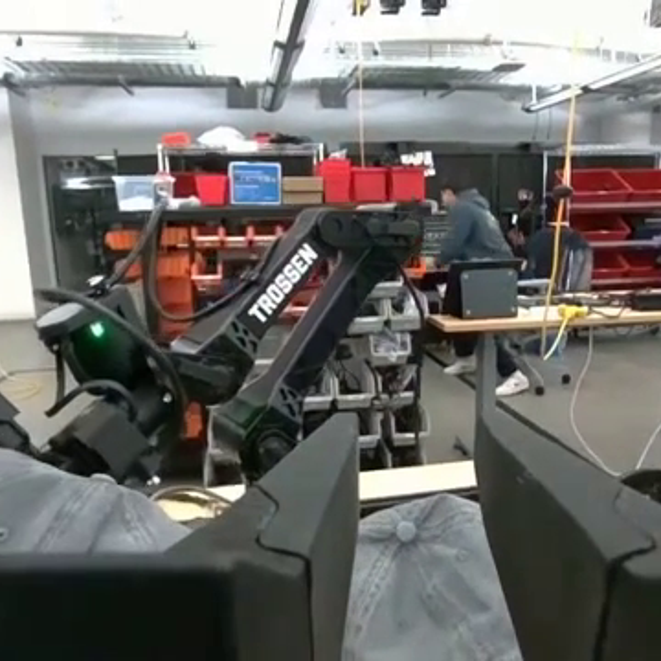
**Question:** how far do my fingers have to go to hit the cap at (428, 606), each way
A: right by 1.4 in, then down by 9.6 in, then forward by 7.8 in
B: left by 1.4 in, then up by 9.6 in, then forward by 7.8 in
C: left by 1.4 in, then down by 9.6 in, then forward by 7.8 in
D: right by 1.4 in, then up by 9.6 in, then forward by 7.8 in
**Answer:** A: right by 1.4 in, then down by 9.6 in, then forward by 7.8 in

